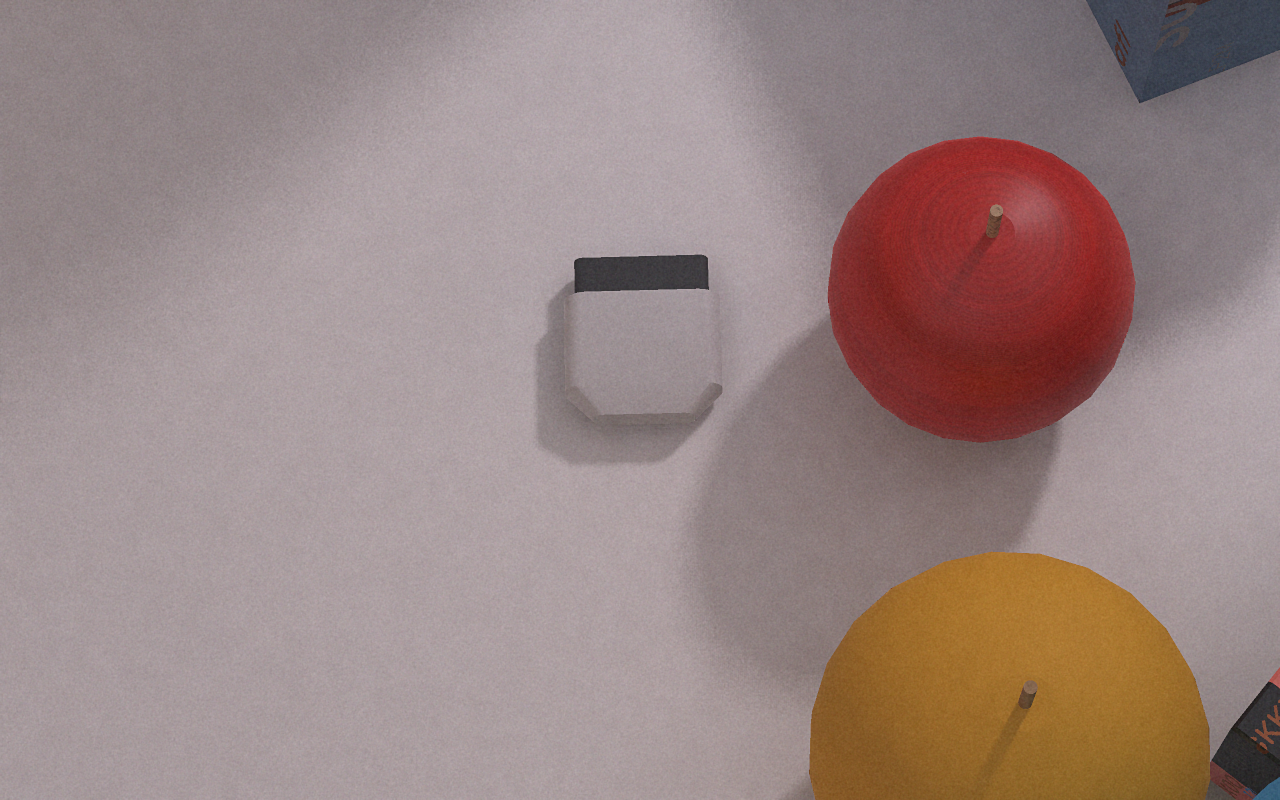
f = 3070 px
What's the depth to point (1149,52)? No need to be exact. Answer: 65 cm
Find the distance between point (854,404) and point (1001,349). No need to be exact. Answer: 6 cm
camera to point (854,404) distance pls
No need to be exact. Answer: 64 cm
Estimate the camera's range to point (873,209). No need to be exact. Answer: 61 cm
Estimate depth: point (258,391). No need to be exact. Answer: 65 cm
